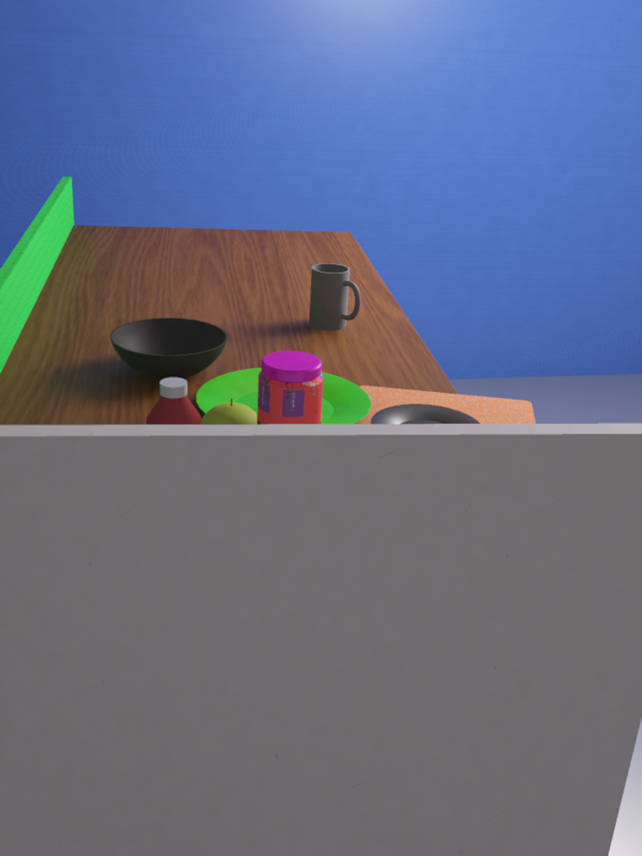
distance camera the spot at (x=277, y=399)
Give it in m.
From the lens, the spot at (x=277, y=399) is about 1.10 metres away.
How far apart are the mug seen at (x=331, y=297) and the bowl seen at (x=169, y=343) in real space, point to point in m?
From the mug seen at (x=331, y=297) to the bowl seen at (x=169, y=343) it is 0.31 metres.
Distance from camera to the bowl seen at (x=169, y=343): does it exceed 0.7 metres?
yes
What's the distance to the spot at (x=129, y=140) from the camera position in m?
From the lens, the spot at (x=129, y=140) is about 3.34 metres away.
Can you tell how far the mug seen at (x=331, y=297) is from the camera in m?
The mug seen at (x=331, y=297) lies at roughly 1.68 metres from the camera.
The spot at (x=354, y=252) — depth in m?
The image puts the spot at (x=354, y=252) at a depth of 2.25 metres.
Give the depth of the spot at (x=155, y=369) relative to the camera. Give it in m.
From the lens, the spot at (x=155, y=369) is about 1.41 metres away.
